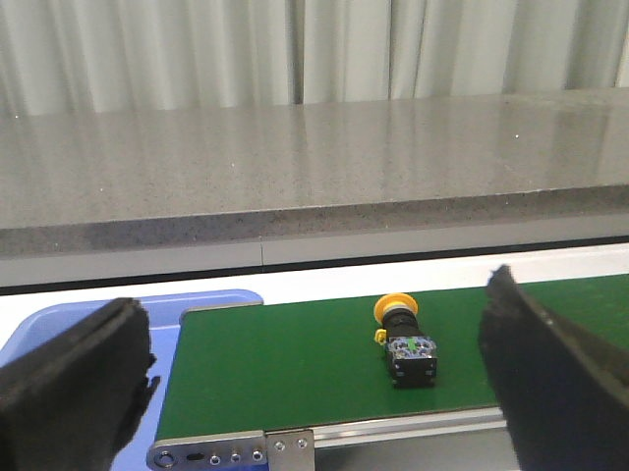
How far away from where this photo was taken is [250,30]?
41.69 inches

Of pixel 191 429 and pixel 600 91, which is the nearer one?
pixel 191 429

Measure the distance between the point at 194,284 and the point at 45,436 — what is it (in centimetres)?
57.2

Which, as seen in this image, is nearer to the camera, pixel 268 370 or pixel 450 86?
pixel 268 370

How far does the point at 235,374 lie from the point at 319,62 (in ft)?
2.795

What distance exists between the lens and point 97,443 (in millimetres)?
90

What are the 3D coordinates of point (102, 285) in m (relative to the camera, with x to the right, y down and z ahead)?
(-0.279, 0.094, 0.637)

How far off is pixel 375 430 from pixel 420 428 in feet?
0.114

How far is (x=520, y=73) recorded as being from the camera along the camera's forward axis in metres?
1.310

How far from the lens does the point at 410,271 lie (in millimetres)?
664

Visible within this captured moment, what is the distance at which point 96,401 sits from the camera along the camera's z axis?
89 millimetres

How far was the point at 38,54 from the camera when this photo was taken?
1.015 metres

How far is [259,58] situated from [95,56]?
34.4cm

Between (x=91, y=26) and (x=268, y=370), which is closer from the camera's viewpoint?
(x=268, y=370)

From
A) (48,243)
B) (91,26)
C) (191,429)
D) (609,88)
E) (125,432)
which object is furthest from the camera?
(609,88)

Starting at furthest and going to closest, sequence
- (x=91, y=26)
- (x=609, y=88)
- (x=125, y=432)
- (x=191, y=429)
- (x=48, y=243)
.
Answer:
1. (x=609, y=88)
2. (x=91, y=26)
3. (x=48, y=243)
4. (x=191, y=429)
5. (x=125, y=432)

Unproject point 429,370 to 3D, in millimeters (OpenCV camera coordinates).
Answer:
(87, 120, 369)

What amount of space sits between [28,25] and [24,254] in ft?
2.035

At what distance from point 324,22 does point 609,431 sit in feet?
3.572

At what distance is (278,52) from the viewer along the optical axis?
42.06 inches

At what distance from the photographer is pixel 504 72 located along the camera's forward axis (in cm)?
126.9

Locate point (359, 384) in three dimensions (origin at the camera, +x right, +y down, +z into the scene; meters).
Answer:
(0.035, 0.134, 0.381)

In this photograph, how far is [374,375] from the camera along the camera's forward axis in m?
0.389
